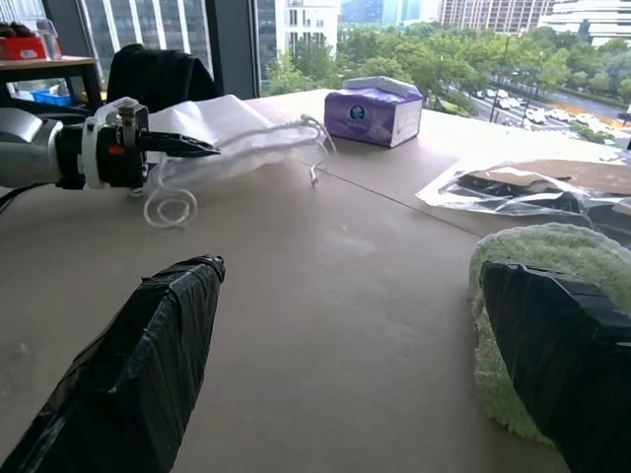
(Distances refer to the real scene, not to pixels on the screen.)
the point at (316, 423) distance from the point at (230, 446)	4.0 cm
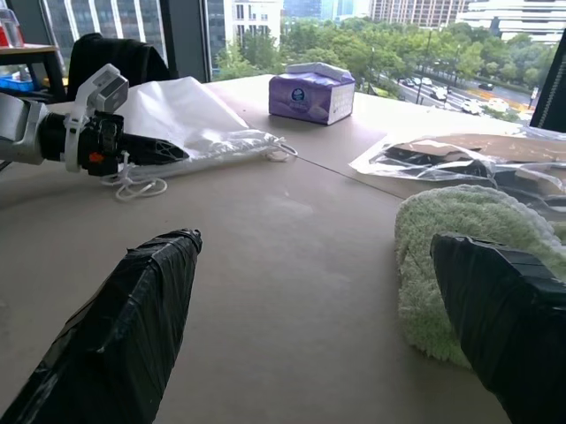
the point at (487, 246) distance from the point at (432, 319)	11.6 cm
